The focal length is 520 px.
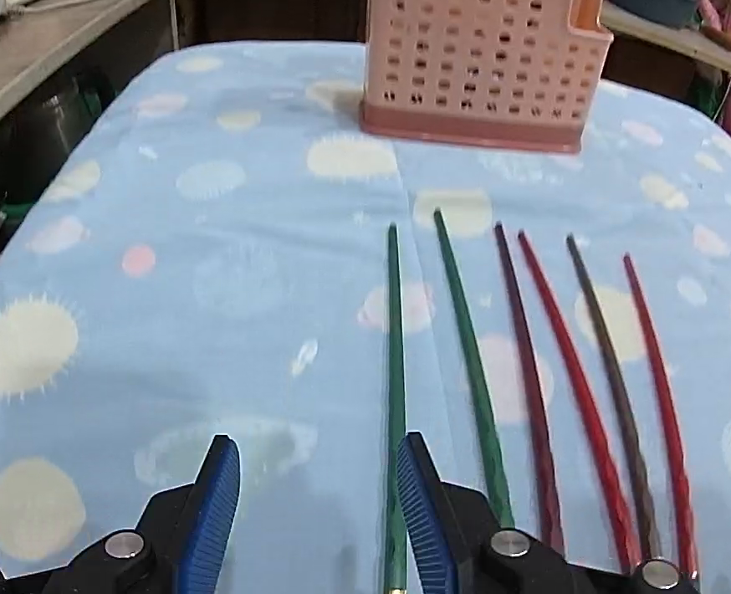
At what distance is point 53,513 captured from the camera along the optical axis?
166 mm

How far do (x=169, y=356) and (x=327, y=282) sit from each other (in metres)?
0.089

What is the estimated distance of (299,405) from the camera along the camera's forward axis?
21.6 cm

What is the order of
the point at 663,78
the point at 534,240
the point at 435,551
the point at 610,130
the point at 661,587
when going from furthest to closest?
the point at 663,78, the point at 610,130, the point at 534,240, the point at 435,551, the point at 661,587

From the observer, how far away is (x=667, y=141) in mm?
439

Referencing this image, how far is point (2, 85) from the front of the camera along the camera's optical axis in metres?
0.292

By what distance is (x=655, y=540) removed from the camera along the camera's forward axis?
178mm

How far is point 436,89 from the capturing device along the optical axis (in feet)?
1.147

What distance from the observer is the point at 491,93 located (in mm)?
352

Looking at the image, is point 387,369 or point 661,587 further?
point 387,369

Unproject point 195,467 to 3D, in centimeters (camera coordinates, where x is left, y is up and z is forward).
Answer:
(6.8, -6.9, 19.1)

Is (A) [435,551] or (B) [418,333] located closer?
(A) [435,551]

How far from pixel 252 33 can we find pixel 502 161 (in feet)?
2.263

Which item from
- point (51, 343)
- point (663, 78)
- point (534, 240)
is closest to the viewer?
point (51, 343)

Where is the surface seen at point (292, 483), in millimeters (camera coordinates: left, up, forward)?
(28, -73, 192)

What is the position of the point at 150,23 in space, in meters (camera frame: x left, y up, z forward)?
(0.324, 0.433, 0.672)

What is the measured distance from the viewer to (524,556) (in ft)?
0.238

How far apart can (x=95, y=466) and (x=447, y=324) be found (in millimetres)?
177

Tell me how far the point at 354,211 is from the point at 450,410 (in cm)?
14.0

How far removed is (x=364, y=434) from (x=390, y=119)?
0.821 ft

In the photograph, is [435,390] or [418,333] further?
[418,333]

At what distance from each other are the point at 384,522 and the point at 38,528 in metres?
0.140

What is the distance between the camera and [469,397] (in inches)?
8.91
